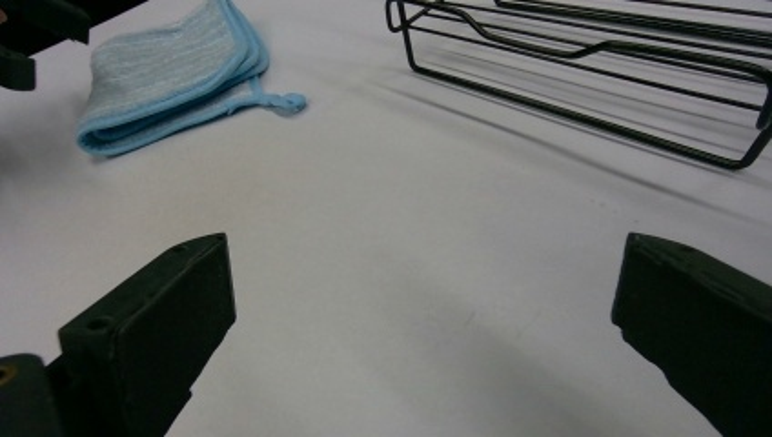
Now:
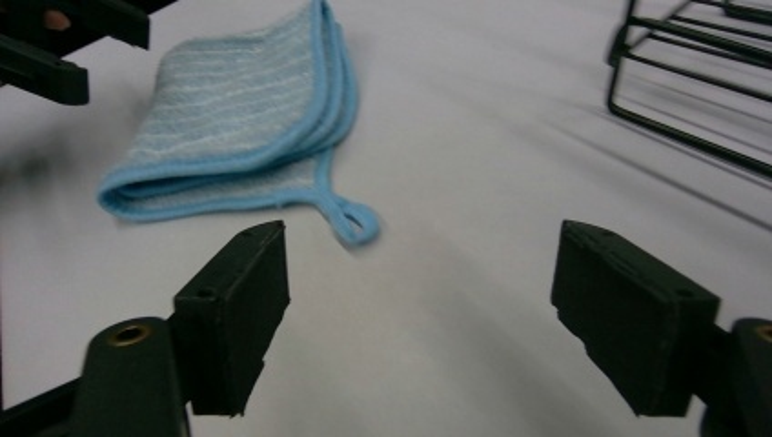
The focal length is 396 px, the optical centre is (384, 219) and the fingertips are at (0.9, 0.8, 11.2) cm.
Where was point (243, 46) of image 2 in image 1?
[164, 35]
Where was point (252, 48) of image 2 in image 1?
[172, 36]
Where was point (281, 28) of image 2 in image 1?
[193, 17]
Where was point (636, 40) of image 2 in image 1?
[415, 16]
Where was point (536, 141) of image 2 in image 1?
[362, 94]
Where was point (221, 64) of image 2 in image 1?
[148, 48]
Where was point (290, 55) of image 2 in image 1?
[208, 28]
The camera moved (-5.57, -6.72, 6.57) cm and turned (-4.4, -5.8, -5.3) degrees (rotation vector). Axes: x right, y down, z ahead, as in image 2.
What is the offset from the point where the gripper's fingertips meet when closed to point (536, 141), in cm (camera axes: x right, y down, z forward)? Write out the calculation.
Same point in image 1: (362, 94)
Lens distortion: small
Corrected for the turn = (362, 94) rotated by (4.4, 5.8, 5.3) degrees = (415, 60)
Parallax in x = 415 - 536 = -121 px
Pixels from centre = 415 - 384 = 31 px
Depth = (focal length * move right - pixels from centre * move ahead) / parallax = (396 * (-5.57) - 31 * 6.57) / (-121) = (-2205.72 - 203.67) / (-121) = -2409.39 / (-121) = 19.9 cm
Right of the camera = (x - centre x) * depth / focal length = (536 - 384) * 19.9 / 396 = 7.6 cm
Down from the camera = (y - centre y) * depth / focal length = (141 - 219) * 19.9 / 396 = -3.9 cm
Offset = (right, down, depth) - fingertips = (7.6, -3.9, 19.9) - (0.9, 0.8, 11.2) = (6.7, -4.7, 8.7) cm
Is that point where the fingertips would close? no
